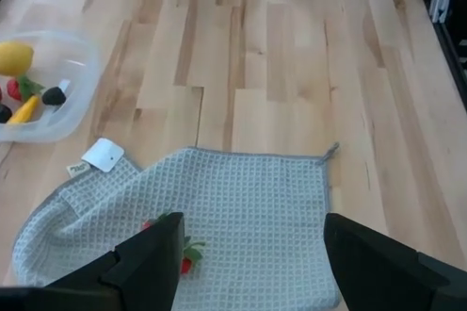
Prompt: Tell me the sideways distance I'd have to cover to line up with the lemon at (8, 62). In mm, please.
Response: About 297 mm left, I think.

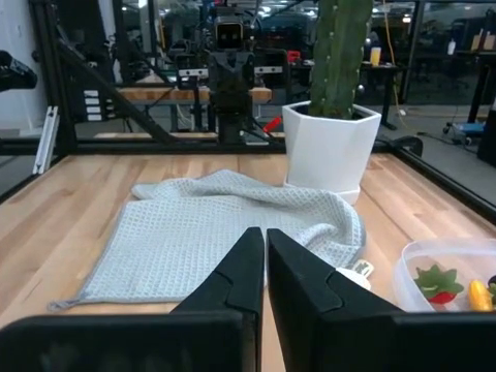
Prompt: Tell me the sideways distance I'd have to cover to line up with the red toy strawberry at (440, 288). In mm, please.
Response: About 178 mm right, I think.

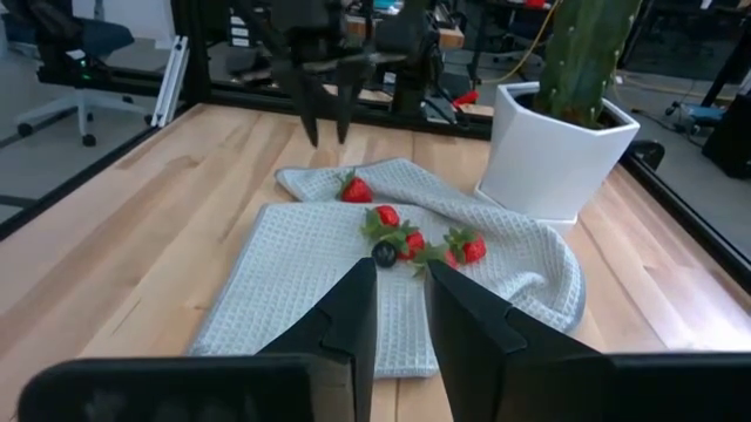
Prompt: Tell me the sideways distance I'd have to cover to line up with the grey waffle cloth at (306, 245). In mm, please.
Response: About 76 mm left, I think.

